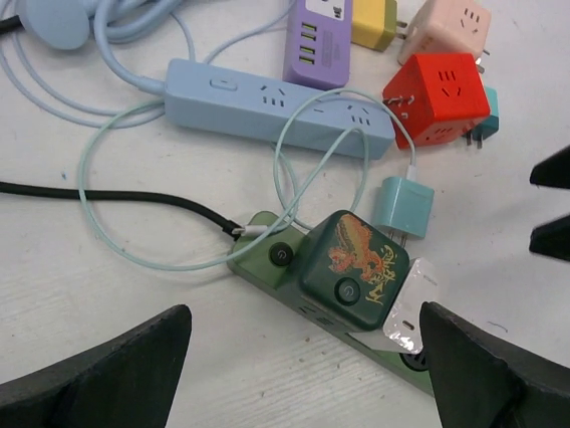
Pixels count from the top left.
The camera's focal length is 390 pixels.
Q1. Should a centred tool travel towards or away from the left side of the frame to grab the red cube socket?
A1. away from

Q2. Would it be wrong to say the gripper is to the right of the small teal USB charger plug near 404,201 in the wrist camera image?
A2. yes

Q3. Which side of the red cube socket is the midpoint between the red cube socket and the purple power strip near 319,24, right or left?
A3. left

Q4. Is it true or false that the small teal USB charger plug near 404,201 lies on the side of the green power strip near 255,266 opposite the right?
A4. false

